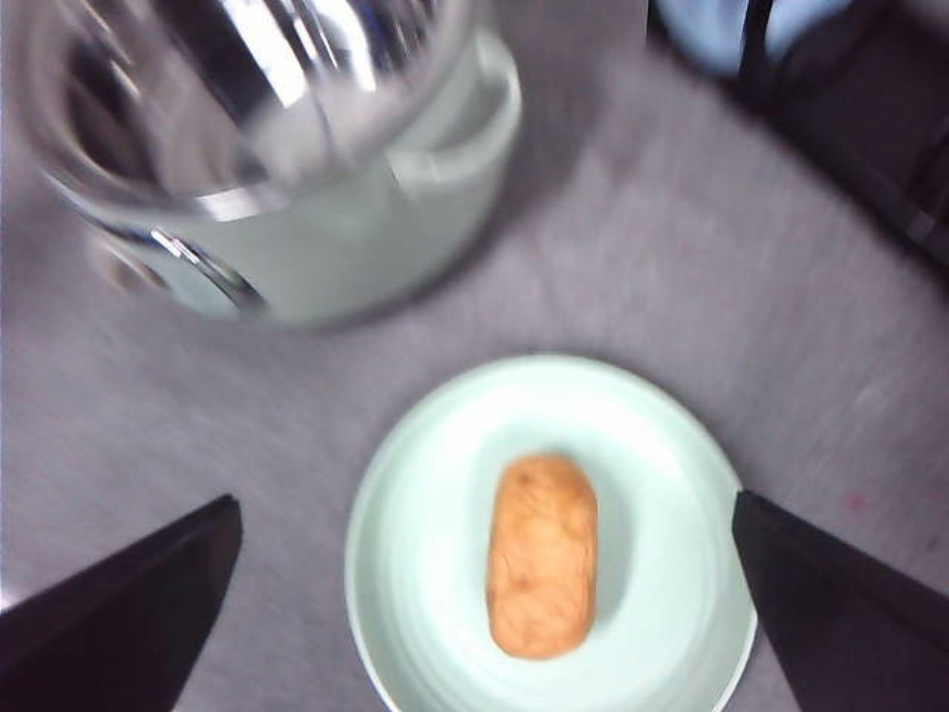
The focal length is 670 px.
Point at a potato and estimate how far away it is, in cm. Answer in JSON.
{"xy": [541, 559], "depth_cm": 29.7}
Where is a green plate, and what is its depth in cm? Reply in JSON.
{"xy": [668, 645], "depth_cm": 32.2}
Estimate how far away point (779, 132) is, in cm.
40.3
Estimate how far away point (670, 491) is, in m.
0.346
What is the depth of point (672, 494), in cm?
34.6
